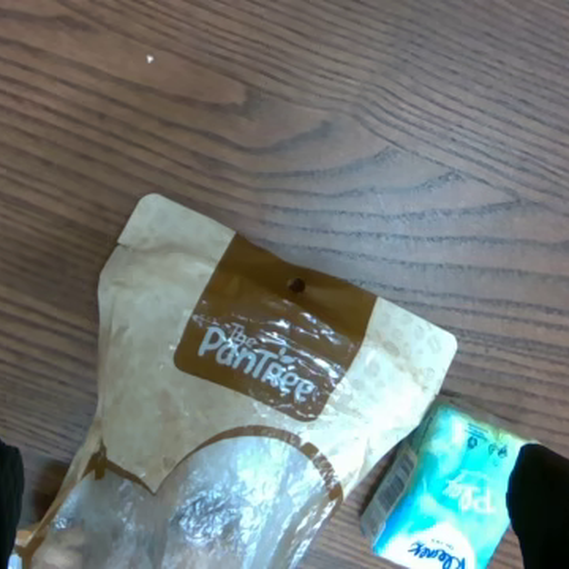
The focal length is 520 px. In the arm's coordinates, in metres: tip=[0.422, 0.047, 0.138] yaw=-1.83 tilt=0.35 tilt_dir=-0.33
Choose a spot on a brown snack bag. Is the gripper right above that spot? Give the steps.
Brown snack bag: pixel (271, 372)
Spot straight below the gripper: (250, 338)
Gap right in the picture ≈ 0.009 m
Gap up in the picture ≈ -0.015 m
Picture right, in the arm's axes = (cos(yaw), sin(yaw)) = (cos(-1.83), sin(-1.83)) = (-0.256, -0.967)
Picture up, in the arm's axes = (-sin(yaw), cos(yaw)) = (0.967, -0.256)
Move = gap right × picture right + gap up × picture up = 0.009 × (-0.256, -0.967) + (-0.015) × (0.967, -0.256) = (-0.017, -0.005) m
Goal = tip + move = (0.422, 0.047) + (-0.017, -0.005) = (0.405, 0.042) m
Distance to move = √((-0.017)² + (-0.005)²) = 0.018 m
Lined up (within 0.02 m)? 0.018 < 0.02, so yes
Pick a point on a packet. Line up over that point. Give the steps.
Packet: pixel (437, 514)
Spot straight below the gripper: (250, 338)
Gap right in the picture ≈ 0.082 m
Gap up in the picture ≈ -0.078 m
Picture right, in the arm's axes = (cos(yaw), sin(yaw)) = (cos(-1.83), sin(-1.83)) = (-0.256, -0.967)
Picture up, in the arm's axes = (-sin(yaw), cos(yaw)) = (0.967, -0.256)
Move = gap right × picture right + gap up × picture up = 0.082 × (-0.256, -0.967) + (-0.078) × (0.967, -0.256) = (-0.096, -0.059) m
Goal = tip + move = (0.422, 0.047) + (-0.096, -0.059) = (0.326, -0.012) m
Distance to move = √((-0.096)² + (-0.059)²) = 0.113 m
Lined up before the move (within 0.02 m)? 0.113 ≥ 0.02, so no
